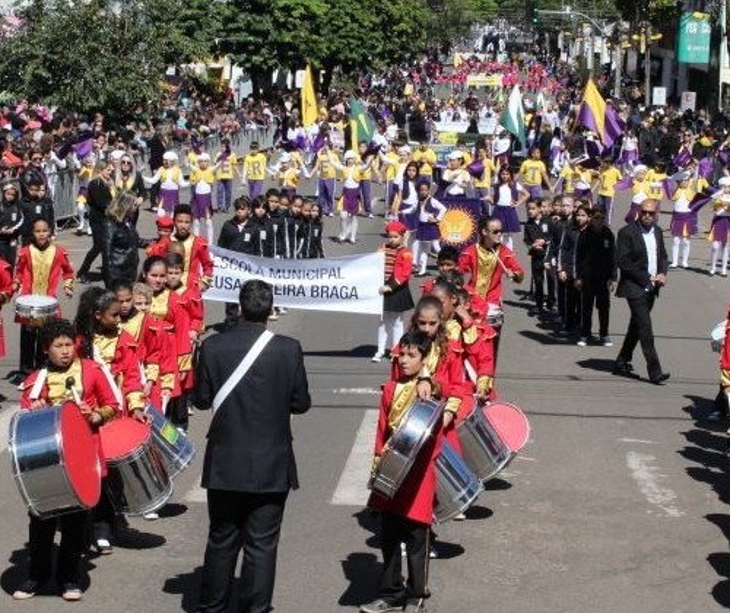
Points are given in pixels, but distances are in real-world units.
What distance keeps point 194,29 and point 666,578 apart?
53.2 metres

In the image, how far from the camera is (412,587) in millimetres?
9189

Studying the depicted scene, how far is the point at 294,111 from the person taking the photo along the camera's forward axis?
2146 inches

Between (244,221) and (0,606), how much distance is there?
10876 mm

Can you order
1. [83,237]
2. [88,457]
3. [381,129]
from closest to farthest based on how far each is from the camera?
[88,457] < [83,237] < [381,129]

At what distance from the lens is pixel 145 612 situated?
9264 millimetres

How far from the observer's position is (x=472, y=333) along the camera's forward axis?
11.8 meters

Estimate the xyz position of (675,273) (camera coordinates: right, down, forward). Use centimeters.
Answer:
(483, -51, 2741)

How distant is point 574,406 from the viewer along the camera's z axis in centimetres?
1624

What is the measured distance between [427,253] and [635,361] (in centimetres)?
680

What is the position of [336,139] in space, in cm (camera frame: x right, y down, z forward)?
(-69, -406, 4278)

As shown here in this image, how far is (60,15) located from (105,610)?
26913mm

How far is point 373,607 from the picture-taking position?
9.25 m

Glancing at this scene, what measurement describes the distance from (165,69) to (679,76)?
4558 centimetres

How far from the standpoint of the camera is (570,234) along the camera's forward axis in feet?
68.6

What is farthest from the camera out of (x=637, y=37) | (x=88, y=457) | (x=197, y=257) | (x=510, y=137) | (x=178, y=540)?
(x=637, y=37)

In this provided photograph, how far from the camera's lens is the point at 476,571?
1025cm

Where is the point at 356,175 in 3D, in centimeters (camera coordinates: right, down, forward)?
(-14, -229, 3087)

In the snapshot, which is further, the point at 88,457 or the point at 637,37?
the point at 637,37

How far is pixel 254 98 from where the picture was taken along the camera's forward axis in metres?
70.1

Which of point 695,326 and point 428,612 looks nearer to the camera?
point 428,612

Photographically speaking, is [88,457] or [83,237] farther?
[83,237]

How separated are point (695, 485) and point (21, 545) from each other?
5059 mm
